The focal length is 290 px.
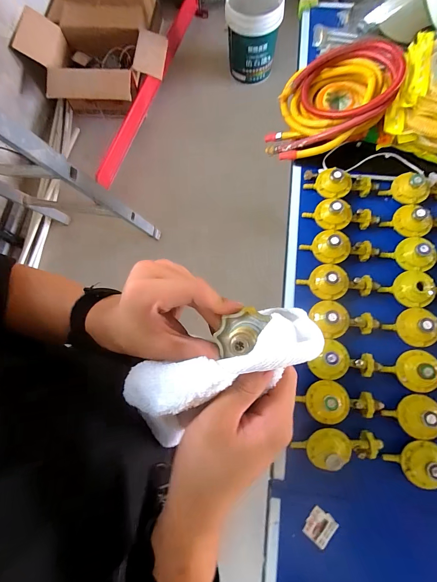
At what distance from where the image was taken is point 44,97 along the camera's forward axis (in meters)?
1.628

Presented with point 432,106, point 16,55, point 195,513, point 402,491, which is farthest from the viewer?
point 16,55

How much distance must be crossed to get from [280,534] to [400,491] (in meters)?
0.250

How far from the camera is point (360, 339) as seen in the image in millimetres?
668

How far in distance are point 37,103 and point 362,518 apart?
7.493 ft

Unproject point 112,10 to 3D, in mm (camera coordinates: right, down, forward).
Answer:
(-625, -1655, 1695)

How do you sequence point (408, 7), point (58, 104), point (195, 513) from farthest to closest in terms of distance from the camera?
point (58, 104) → point (408, 7) → point (195, 513)

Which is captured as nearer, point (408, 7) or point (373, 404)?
point (373, 404)

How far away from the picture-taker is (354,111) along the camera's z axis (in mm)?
671

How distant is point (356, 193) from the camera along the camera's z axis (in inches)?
29.70

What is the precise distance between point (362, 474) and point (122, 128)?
1714mm

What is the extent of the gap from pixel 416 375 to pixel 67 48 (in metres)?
2.251

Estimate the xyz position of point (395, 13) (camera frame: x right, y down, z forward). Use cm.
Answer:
(49.9, -78.5, 81.2)

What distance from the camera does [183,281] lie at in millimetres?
211

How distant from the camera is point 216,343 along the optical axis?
0.225m

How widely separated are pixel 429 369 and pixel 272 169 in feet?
5.828

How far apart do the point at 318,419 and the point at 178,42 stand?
252.5 cm

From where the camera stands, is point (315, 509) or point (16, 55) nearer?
point (315, 509)

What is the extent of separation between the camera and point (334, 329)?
2.009 ft

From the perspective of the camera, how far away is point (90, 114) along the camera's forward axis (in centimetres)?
178.1

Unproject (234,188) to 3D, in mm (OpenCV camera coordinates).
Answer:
(122, -796, 2230)

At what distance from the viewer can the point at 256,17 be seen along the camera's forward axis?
4.904ft
